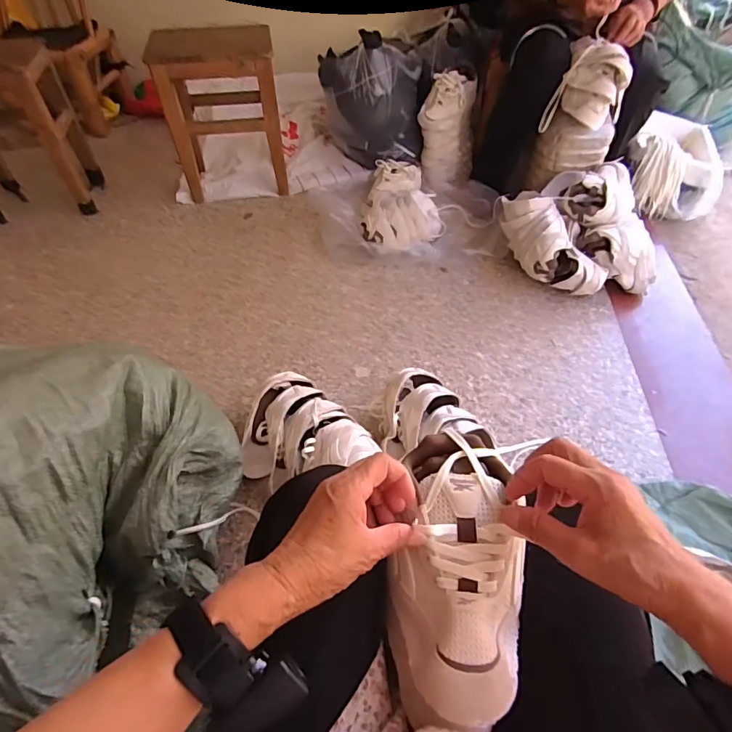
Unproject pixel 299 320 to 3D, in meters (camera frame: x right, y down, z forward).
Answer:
(-0.166, -0.113, 1.157)

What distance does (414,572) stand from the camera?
0.385 metres

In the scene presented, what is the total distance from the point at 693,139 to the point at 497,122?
2.528 feet

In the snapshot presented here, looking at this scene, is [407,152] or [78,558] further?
[407,152]

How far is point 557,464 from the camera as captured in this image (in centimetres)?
33.4

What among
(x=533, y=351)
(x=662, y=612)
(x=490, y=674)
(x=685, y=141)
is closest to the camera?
(x=662, y=612)

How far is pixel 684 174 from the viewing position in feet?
4.758

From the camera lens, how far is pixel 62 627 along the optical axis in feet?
1.839

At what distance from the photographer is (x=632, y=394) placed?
3.399ft

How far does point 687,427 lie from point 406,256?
78.6 cm

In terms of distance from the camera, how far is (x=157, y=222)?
1401mm

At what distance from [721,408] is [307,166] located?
1.380 m

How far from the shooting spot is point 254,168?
1.574m

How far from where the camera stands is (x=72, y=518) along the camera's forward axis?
0.620 metres

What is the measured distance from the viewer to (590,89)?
3.704 feet

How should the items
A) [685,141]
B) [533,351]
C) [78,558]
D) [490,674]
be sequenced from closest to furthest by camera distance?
[490,674]
[78,558]
[533,351]
[685,141]

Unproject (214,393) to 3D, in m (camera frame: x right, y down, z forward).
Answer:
(-0.333, 0.062, 1.022)

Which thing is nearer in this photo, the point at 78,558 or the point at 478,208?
the point at 78,558

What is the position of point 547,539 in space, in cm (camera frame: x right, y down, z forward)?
(12.6, 12.0, 32.2)

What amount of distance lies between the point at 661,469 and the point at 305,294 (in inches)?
35.44

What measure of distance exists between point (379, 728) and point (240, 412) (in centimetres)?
72.7

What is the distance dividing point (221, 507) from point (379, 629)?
18.64 inches

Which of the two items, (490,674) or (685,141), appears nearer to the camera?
(490,674)
